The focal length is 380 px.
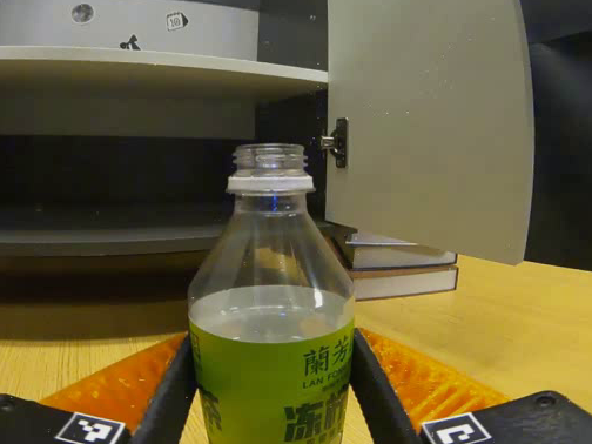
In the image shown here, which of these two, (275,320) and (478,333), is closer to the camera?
(275,320)

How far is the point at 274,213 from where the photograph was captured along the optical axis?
123 millimetres

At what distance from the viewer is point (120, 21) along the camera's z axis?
492 mm

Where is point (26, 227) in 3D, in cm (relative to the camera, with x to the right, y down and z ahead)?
(-28.7, 1.8, 32.9)

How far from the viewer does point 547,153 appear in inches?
37.78

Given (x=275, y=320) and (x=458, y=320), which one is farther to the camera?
(x=458, y=320)

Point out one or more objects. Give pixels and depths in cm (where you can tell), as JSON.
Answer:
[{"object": "grey cabinet", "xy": [126, 71], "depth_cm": 32.3}, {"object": "clear bottle", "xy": [273, 398]}]

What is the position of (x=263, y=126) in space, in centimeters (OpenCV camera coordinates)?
(-5.2, -17.6, 59.0)

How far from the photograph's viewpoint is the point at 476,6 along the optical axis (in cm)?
23.3

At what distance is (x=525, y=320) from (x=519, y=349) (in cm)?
8.5

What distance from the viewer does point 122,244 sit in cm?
33.8

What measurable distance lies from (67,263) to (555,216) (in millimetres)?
1290

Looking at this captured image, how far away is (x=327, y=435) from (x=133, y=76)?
1.320 feet

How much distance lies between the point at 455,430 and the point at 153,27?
2.245 ft

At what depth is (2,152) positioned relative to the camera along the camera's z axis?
0.430 m

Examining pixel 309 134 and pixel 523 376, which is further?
pixel 309 134

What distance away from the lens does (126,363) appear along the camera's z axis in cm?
11.9

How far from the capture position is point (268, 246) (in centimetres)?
12.1
